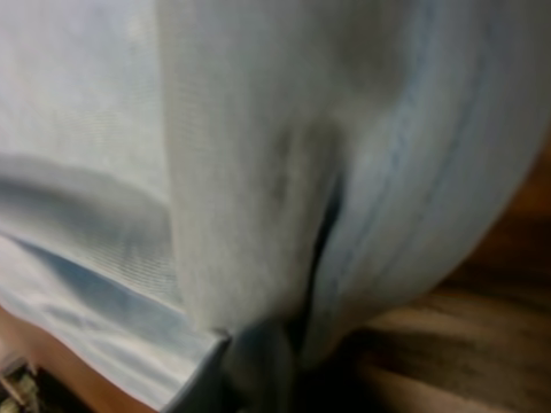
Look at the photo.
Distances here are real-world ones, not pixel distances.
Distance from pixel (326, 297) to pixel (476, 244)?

About 29 mm.

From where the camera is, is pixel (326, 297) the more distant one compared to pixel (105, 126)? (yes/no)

No.

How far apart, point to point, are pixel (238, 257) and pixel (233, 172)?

About 19 mm.

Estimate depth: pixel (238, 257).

About 77 mm.

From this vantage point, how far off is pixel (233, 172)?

About 69 mm.

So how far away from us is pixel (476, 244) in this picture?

About 58 mm.

